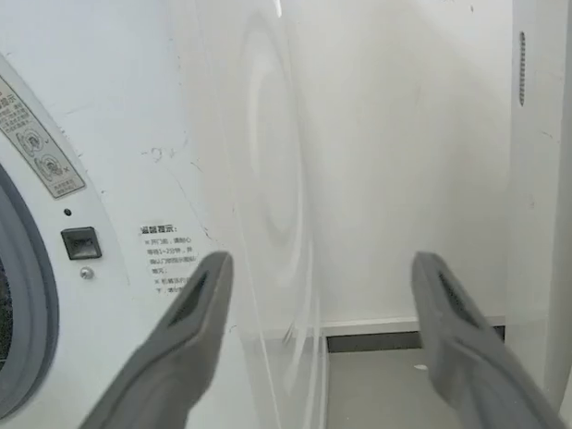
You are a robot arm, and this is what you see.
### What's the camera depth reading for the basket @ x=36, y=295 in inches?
not visible

